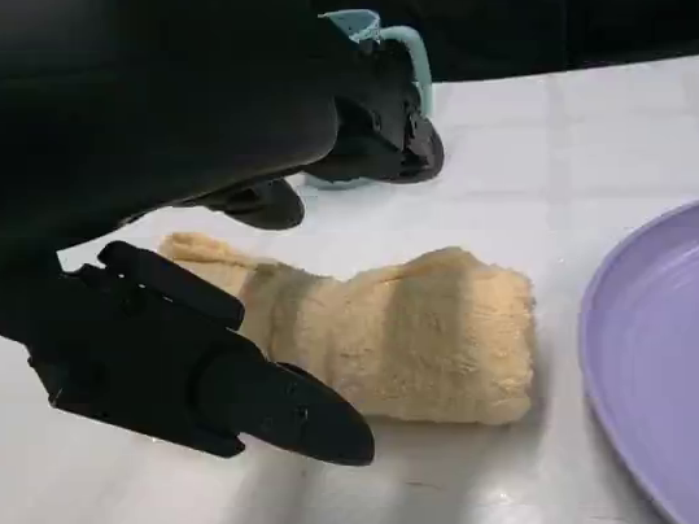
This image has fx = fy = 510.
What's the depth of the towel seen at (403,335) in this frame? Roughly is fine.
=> roughly 7 in
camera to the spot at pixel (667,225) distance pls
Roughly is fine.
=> roughly 9 in
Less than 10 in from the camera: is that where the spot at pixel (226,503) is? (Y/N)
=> Y
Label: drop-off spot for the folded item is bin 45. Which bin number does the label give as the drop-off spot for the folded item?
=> The label gives bin 45 as the drop-off spot.
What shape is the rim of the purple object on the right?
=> Its rim is round, though part of it is out of view.
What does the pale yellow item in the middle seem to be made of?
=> Soft, fuzzy fabric
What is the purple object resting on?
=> The purple object is resting on a white surface.
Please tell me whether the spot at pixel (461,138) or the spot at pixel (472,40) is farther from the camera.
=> the spot at pixel (472,40)
